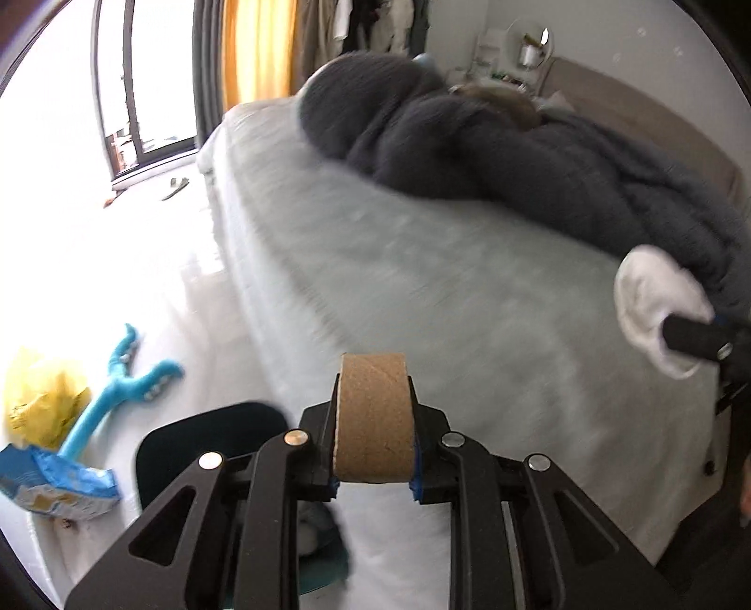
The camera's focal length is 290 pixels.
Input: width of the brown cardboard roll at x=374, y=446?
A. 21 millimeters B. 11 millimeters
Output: A
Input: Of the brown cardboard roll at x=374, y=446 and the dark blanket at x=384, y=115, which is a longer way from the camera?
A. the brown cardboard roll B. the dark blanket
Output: B
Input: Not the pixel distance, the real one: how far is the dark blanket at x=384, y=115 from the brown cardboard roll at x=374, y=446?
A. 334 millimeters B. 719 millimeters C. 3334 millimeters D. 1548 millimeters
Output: A
